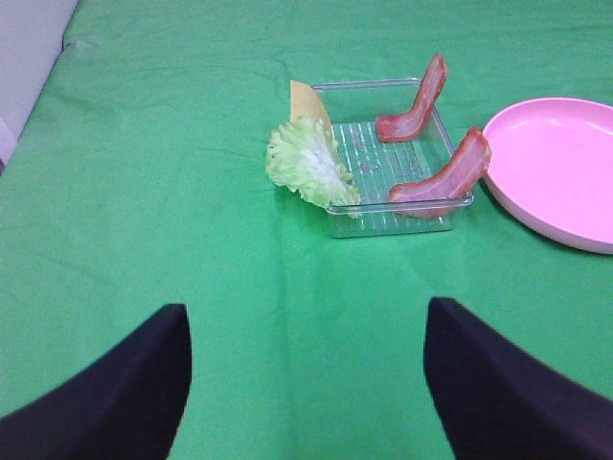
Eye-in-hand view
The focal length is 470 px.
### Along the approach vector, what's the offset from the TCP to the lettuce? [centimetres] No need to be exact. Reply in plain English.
Depth-wise, along the approach, the lettuce lies in front of the fingers by 32 centimeters.

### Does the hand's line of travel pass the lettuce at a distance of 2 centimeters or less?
no

